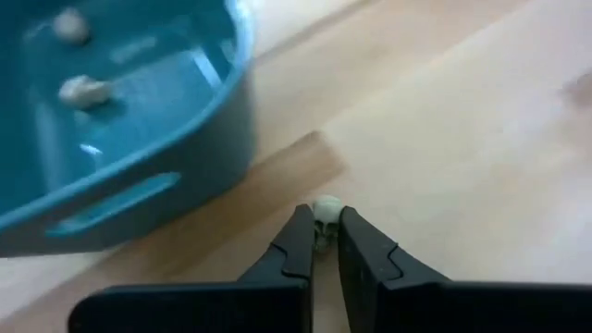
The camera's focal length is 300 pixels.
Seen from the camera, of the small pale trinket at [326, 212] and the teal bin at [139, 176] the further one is the small pale trinket.
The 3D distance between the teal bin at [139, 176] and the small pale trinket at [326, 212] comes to six centimetres.
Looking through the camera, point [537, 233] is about eleven centimetres away.
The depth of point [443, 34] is fourteen centimetres.
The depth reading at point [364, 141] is twelve centimetres.
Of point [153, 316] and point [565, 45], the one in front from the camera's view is point [153, 316].
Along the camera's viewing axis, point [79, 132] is thirteen centimetres out.
